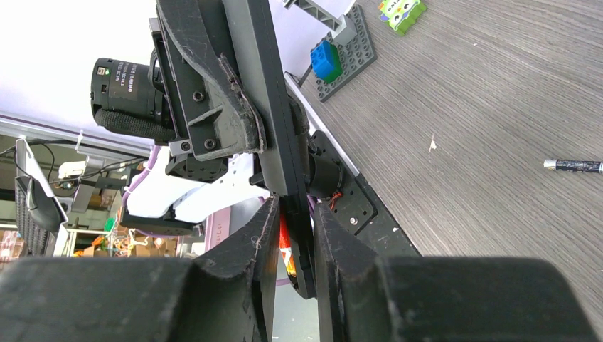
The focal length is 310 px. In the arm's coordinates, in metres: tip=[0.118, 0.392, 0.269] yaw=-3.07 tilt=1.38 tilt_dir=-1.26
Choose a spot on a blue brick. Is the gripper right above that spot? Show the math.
Blue brick: pixel (323, 58)
Going straight down, the gripper lands at: (500, 251)
Offset right in the image ≈ -0.180 m
Offset up in the image ≈ 0.326 m
Image right, in the arm's axes = (cos(yaw), sin(yaw)) = (cos(-3.07), sin(-3.07)) = (-0.997, -0.072)
Image up, in the arm's axes = (-sin(yaw), cos(yaw)) = (0.072, -0.997)
Move = offset right × image right + offset up × image up = -0.180 × (-0.997, -0.072) + 0.326 × (0.072, -0.997) = (0.203, -0.312) m
New position = tip + move = (0.118, 0.392) + (0.203, -0.312) = (0.321, 0.080) m
Distance to move = √(0.203² + (-0.312)²) = 0.372 m
Lined up (within 0.02 m)? 0.372 ≥ 0.02, so no
